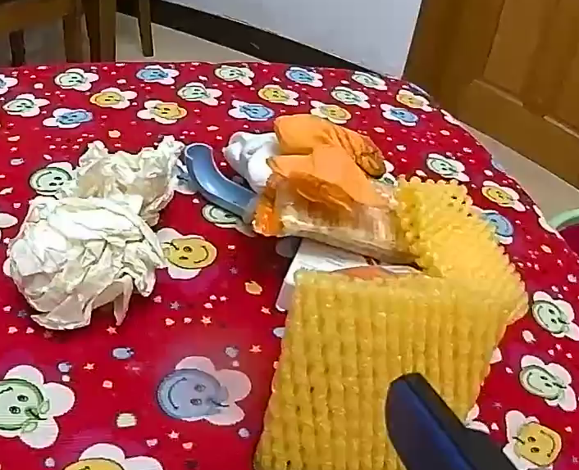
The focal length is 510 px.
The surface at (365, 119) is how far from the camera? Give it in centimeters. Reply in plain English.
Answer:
The surface at (365, 119) has a depth from the camera of 43.7 cm.
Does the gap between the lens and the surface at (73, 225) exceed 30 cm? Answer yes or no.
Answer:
No.
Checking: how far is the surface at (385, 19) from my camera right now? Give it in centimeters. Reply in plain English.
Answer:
The range from the camera to the surface at (385, 19) is 167.1 cm.
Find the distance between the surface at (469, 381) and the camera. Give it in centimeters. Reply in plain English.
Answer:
The range from the camera to the surface at (469, 381) is 17.4 cm.
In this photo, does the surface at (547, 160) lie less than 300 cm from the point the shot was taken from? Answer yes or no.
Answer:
Yes.
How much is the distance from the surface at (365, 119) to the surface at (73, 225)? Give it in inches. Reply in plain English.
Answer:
From the surface at (365, 119) to the surface at (73, 225) it is 12.0 in.
